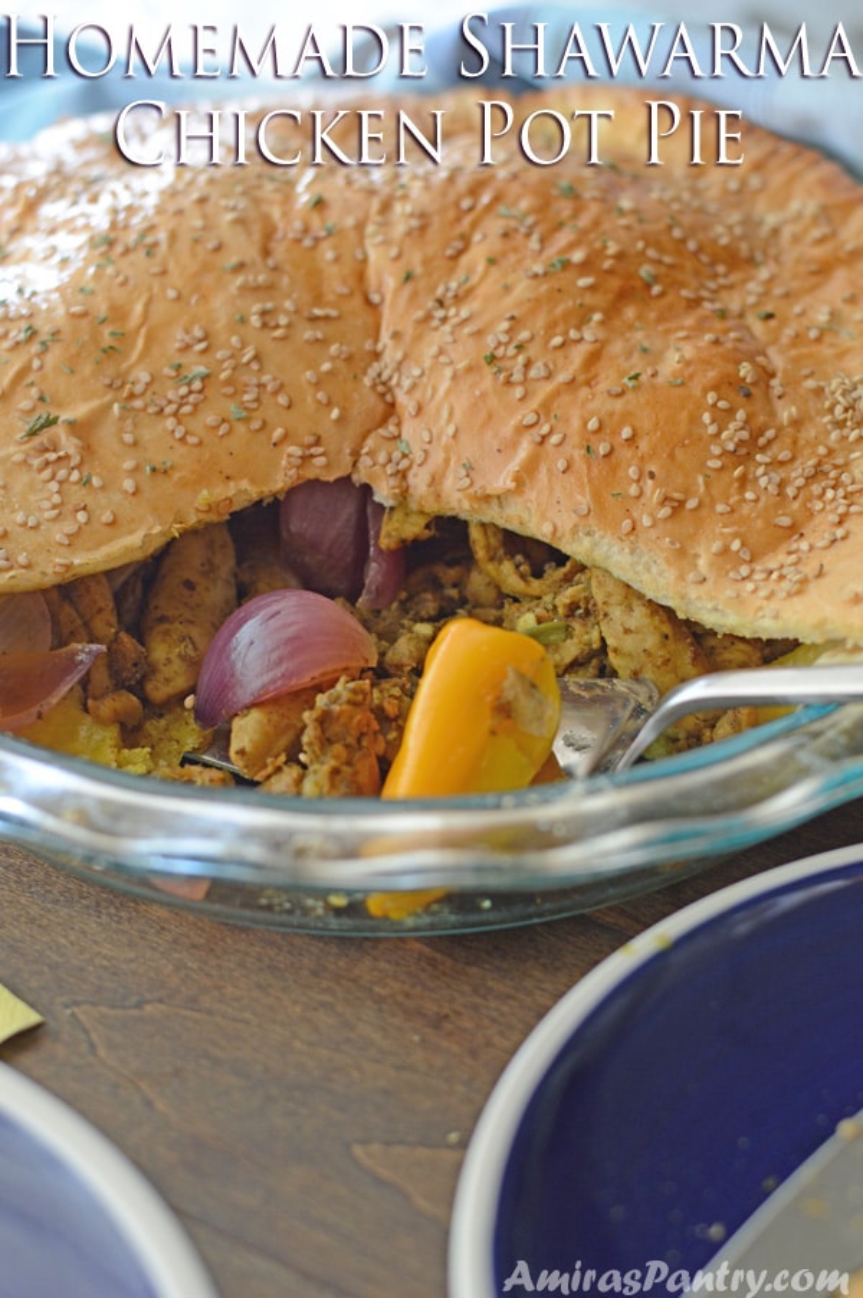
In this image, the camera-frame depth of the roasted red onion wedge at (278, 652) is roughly 42.6 centimeters.
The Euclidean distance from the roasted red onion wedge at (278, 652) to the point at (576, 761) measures 7.1 centimeters.
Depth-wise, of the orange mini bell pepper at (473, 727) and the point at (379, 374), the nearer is the orange mini bell pepper at (473, 727).
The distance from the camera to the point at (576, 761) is 41.3 centimeters.
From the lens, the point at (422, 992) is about 37.8 centimeters away.
